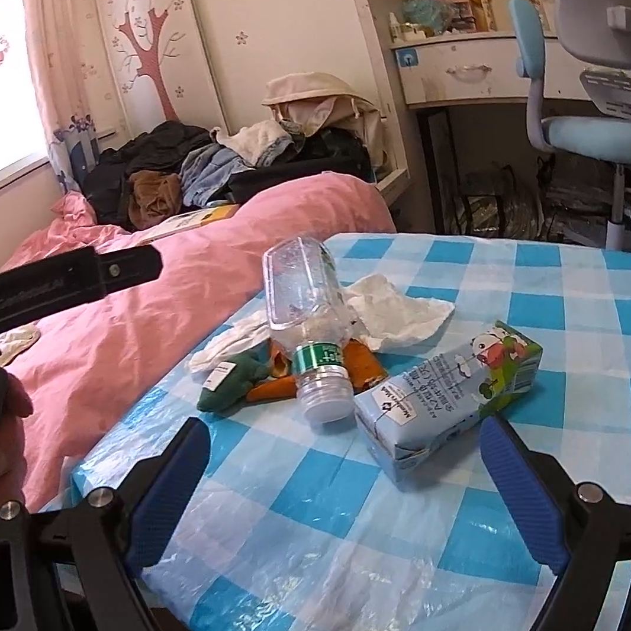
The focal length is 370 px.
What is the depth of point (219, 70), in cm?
103.6
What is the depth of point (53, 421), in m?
0.277
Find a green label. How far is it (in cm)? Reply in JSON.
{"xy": [323, 354], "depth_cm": 25.9}
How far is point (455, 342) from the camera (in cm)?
30.4
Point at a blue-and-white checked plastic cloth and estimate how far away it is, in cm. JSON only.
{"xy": [316, 576], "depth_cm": 16.5}
